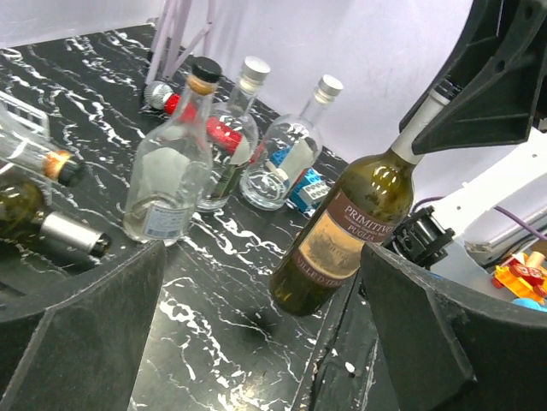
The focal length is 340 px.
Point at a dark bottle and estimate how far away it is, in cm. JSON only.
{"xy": [371, 197], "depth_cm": 29.9}
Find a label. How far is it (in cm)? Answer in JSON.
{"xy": [327, 256], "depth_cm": 33.9}
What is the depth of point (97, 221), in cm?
44.7
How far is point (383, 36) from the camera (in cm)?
66.6
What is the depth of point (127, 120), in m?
0.595
